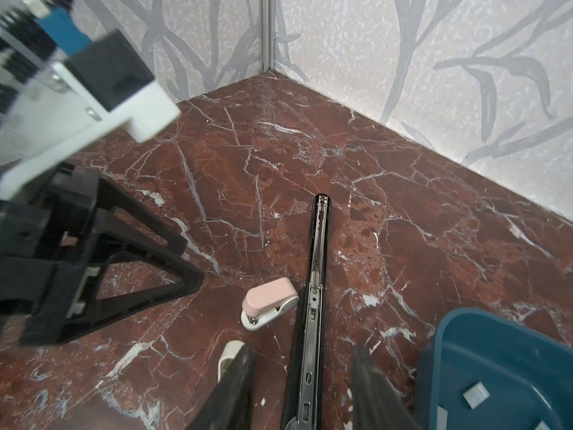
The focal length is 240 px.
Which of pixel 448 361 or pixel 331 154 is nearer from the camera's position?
pixel 448 361

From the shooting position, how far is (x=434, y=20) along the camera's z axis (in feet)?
1.427

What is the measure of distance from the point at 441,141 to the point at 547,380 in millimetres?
434

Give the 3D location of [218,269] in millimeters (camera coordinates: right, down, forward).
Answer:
(-86, 65, 316)

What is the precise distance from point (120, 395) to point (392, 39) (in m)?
0.679

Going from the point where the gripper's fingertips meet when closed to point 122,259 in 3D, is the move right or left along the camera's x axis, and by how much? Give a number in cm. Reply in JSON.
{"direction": "left", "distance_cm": 10.7}

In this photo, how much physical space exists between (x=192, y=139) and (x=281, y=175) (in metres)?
0.193

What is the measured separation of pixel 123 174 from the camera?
16.26 inches

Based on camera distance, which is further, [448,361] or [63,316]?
[448,361]

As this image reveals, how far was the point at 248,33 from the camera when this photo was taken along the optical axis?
2.173ft

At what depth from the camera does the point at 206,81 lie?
2.135 ft

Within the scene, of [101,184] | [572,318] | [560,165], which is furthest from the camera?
[560,165]

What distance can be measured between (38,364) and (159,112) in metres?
0.273

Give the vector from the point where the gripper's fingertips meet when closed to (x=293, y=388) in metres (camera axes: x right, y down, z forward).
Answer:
(0.004, 0.106, 0.139)

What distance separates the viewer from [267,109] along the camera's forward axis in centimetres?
56.9

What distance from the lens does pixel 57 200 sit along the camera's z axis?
130 mm

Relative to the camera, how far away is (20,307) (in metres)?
0.117

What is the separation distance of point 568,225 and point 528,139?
0.156m

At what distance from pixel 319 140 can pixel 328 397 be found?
0.413 m

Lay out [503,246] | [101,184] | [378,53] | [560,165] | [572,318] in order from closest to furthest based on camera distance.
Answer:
[101,184], [572,318], [503,246], [560,165], [378,53]

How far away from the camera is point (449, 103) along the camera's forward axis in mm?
479

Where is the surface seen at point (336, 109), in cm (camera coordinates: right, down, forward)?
(12.4, -24.3, 59.0)

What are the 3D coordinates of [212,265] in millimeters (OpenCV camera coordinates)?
(-95, 62, 319)

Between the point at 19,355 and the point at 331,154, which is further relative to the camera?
the point at 331,154

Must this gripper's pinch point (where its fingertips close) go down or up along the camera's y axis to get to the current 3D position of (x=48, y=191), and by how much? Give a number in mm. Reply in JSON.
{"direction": "up", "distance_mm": 62}

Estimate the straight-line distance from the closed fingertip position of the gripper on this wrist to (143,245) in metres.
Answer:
0.104

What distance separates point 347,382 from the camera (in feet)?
0.802
